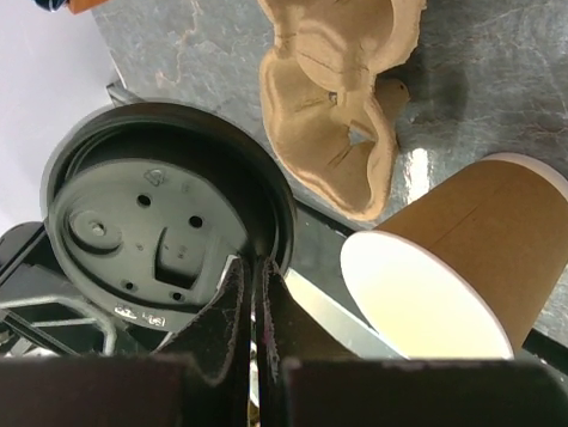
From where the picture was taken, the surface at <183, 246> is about 6 inches away.
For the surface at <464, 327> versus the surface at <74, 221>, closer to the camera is the surface at <74, 221>.
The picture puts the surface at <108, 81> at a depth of 28 inches.
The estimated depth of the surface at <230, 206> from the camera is 5 inches.
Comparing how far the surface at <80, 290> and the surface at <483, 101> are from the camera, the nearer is the surface at <80, 290>.
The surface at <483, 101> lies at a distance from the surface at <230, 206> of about 6 inches.
